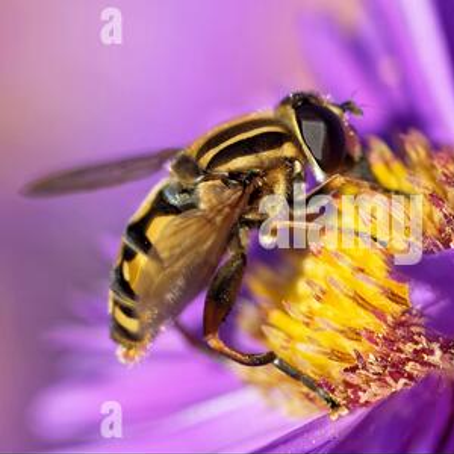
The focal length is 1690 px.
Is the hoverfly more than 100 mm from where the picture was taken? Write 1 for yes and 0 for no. 0
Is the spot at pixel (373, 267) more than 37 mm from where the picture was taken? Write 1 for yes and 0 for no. 1
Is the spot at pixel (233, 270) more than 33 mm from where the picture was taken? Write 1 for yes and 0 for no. 1
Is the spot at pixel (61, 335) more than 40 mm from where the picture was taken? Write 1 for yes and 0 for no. 1
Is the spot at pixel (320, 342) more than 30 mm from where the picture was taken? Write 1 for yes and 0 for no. 1
